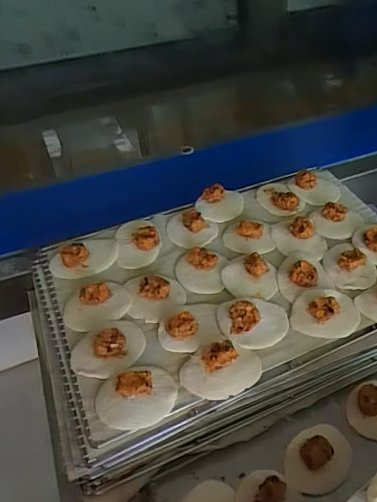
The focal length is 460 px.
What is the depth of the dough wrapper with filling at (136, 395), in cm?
59.5
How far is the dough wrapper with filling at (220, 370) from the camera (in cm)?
62.4
